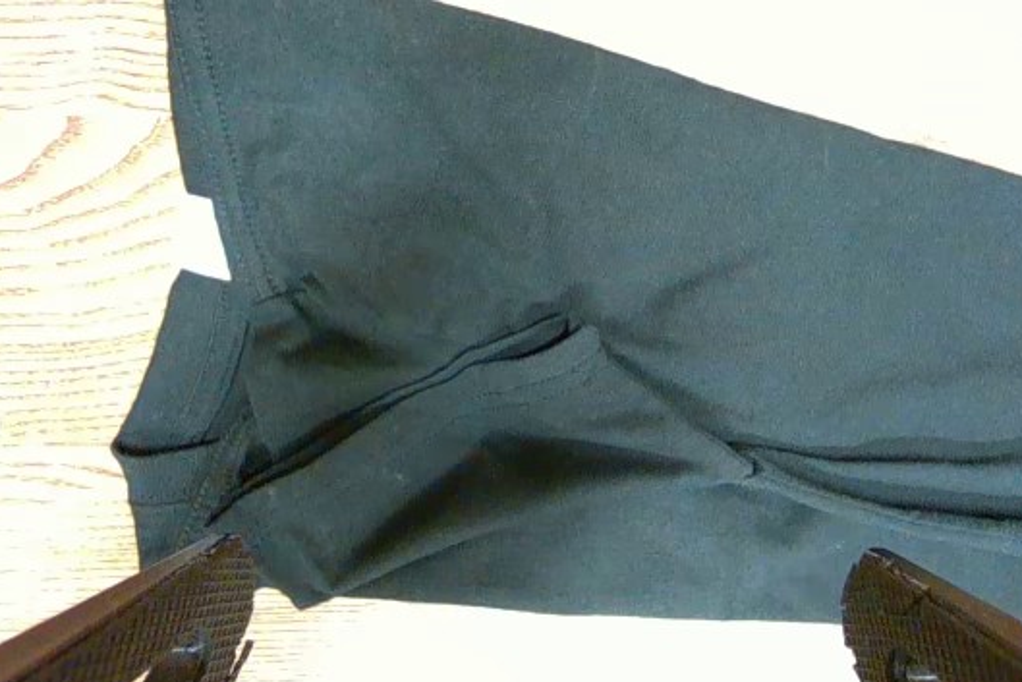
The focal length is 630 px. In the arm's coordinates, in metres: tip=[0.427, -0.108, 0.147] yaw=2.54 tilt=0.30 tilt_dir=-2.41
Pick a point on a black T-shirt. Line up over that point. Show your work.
Black T-shirt: pixel (648, 341)
Spot straight below the gripper: (522, 371)
Gap right in the image ≈ 0.048 m
Gap up in the image ≈ 0.013 m
Image right, in the arm's axes = (cos(yaw), sin(yaw)) = (cos(2.54), sin(2.54)) = (-0.824, 0.566)
Image up, in the arm's axes = (-sin(yaw), cos(yaw)) = (-0.566, -0.824)
Move = gap right * image right + gap up * image up = 0.048 * (-0.824, 0.566) + 0.013 * (-0.566, -0.824) = (-0.047, 0.016) m
Goal = tip + move = (0.427, -0.108) + (-0.047, 0.016) = (0.380, -0.092) m
Distance to move = sqrt((-0.047)^2 + 0.016^2) = 0.050 m
Lined up already (within 0.02 m)? 0.050 >= 0.02, so no
